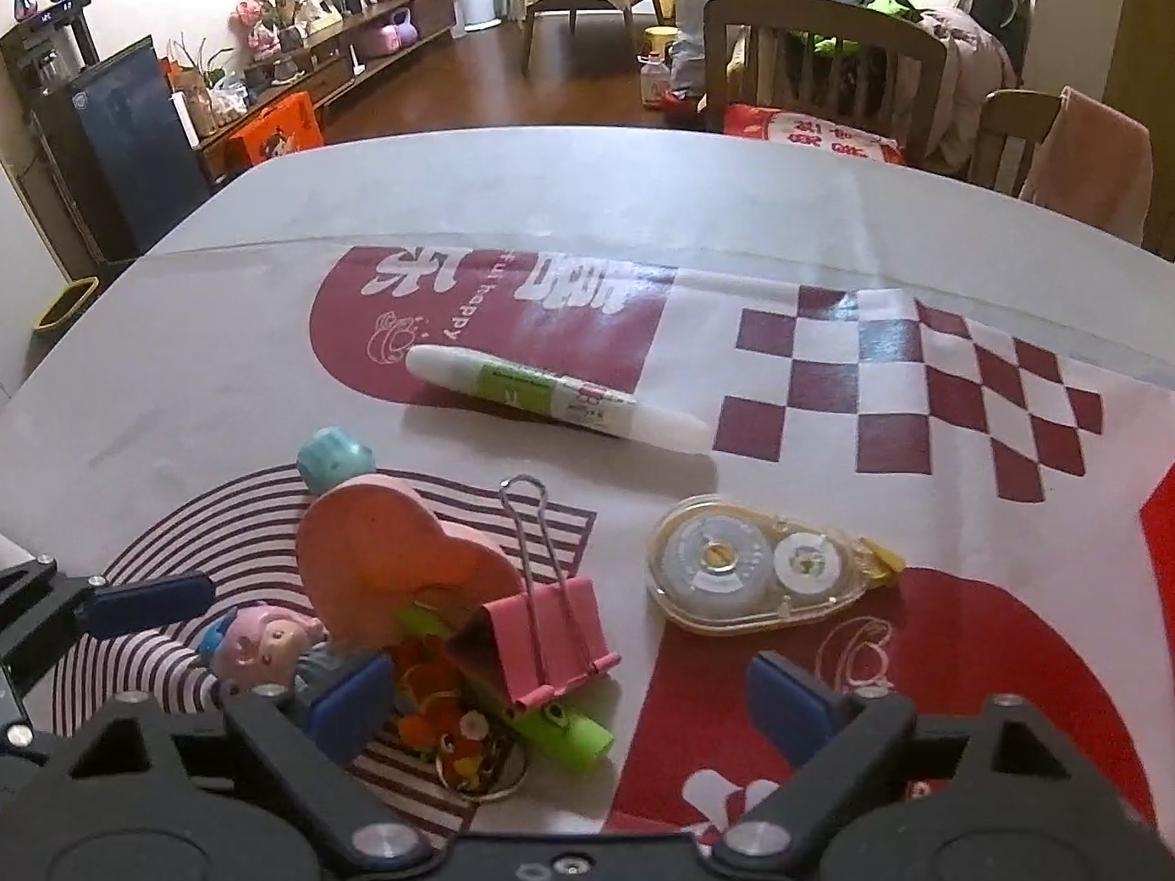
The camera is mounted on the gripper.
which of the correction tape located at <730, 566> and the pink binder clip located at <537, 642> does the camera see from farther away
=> the correction tape
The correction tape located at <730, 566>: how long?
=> 7.1 cm
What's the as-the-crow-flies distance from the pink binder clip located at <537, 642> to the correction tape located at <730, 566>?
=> 7.1 cm
